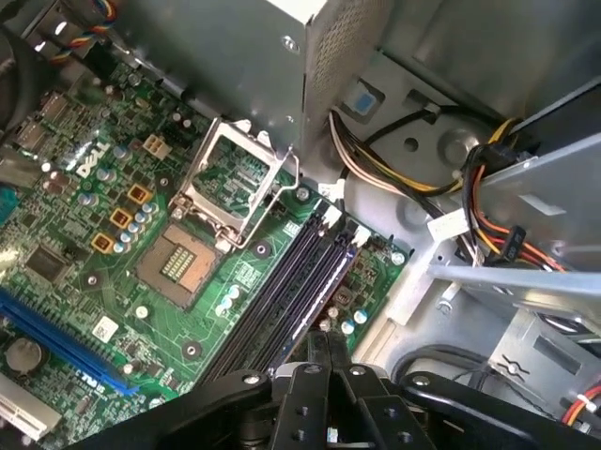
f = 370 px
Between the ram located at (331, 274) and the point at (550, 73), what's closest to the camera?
point at (550, 73)
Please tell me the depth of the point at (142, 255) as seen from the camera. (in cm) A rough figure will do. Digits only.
23
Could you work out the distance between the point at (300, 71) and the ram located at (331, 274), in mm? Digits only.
132
